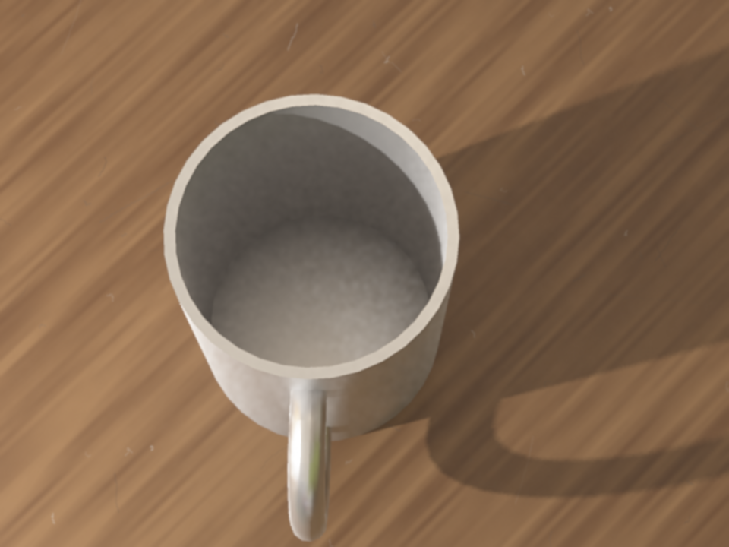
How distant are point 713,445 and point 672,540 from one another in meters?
0.034

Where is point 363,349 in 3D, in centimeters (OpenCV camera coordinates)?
(0.0, 2.4, 53.0)

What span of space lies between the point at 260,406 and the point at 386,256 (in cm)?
7.9

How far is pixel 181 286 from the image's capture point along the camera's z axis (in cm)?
42.6

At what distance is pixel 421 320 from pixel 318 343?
111mm

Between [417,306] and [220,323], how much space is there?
2.53 inches

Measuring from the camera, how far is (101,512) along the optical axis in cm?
52.1

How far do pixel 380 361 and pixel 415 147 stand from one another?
0.059 meters

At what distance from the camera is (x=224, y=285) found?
535 mm

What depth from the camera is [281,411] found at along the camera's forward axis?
1.567ft

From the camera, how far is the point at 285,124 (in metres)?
0.450

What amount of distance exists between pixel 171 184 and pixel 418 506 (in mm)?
135

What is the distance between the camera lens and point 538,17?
56.2cm

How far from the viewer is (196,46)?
560 millimetres

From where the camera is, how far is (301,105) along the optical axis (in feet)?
1.438

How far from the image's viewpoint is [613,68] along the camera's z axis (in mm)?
558

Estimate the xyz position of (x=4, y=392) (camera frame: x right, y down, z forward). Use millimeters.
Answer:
(-116, 38, 530)

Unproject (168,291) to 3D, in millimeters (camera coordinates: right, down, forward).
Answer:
(-65, 6, 538)
